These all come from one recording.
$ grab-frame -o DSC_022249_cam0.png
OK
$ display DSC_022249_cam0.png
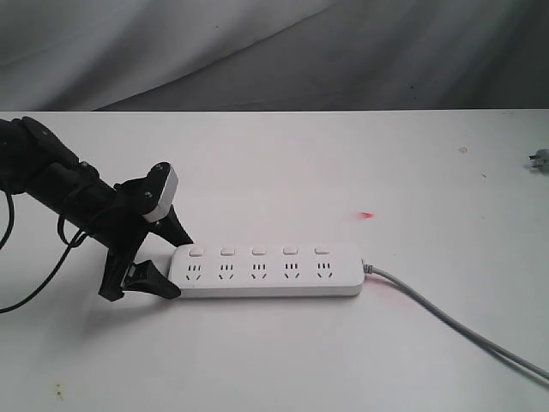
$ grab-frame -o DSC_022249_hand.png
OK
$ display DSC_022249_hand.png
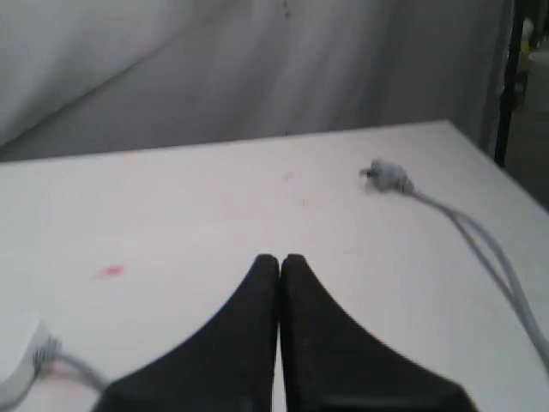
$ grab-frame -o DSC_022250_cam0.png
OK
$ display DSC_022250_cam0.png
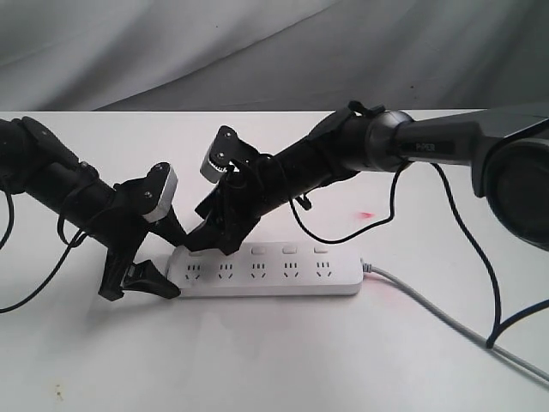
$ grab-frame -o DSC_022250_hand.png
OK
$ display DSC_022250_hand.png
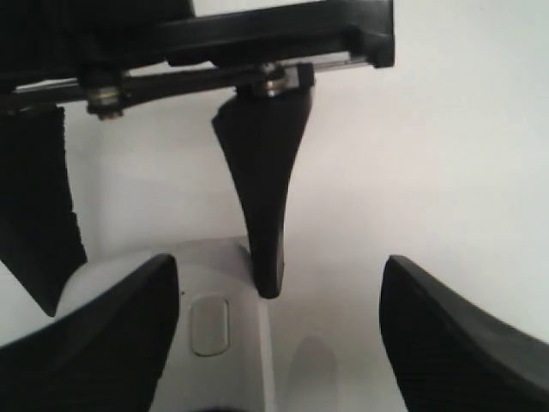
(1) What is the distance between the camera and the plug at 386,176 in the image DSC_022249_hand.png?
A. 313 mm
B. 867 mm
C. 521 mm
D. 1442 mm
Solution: C
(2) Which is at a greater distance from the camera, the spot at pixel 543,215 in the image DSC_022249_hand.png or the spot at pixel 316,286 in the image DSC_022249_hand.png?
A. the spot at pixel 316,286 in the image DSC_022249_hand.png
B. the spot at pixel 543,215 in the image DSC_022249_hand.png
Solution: B
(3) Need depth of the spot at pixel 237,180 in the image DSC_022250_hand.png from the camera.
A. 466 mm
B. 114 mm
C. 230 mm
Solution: B
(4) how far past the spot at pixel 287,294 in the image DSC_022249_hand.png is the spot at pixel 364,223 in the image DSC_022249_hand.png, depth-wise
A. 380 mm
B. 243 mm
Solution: A
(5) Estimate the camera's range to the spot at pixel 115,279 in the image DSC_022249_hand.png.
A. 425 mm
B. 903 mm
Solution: A
